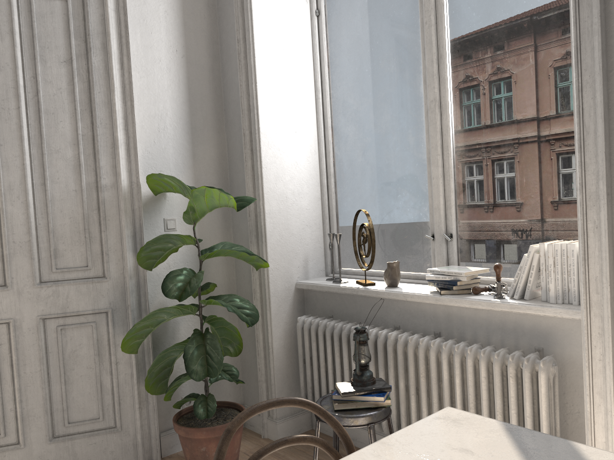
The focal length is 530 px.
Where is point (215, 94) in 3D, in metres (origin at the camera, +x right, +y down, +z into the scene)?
(-0.58, -0.89, 3.36)

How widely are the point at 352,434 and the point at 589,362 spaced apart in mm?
1630

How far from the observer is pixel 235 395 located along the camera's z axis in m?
3.44

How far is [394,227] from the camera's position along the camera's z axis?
307 cm

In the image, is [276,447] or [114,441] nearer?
[276,447]

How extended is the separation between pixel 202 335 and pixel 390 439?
1636 mm

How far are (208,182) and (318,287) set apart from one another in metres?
0.95

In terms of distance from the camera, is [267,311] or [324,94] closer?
[267,311]

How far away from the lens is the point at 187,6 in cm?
324

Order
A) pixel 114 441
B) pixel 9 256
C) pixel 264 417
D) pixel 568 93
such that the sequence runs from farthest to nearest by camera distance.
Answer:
pixel 264 417 > pixel 114 441 > pixel 9 256 > pixel 568 93

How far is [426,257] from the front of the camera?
2912 mm

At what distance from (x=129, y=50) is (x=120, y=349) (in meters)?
1.67

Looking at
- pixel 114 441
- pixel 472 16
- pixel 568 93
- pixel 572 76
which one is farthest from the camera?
pixel 114 441

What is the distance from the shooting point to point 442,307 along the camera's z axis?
2574mm

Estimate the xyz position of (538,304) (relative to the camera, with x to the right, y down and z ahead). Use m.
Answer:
(0.94, 0.28, 2.15)

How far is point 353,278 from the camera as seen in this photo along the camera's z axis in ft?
10.8

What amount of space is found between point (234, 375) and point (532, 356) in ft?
4.84

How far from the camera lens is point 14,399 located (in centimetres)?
284

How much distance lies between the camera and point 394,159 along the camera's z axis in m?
3.03

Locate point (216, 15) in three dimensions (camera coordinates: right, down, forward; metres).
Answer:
(-0.57, -1.39, 3.36)

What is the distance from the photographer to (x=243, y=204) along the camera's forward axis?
2.61 meters

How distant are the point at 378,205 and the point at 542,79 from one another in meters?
1.13

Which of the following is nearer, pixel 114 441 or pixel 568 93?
pixel 568 93
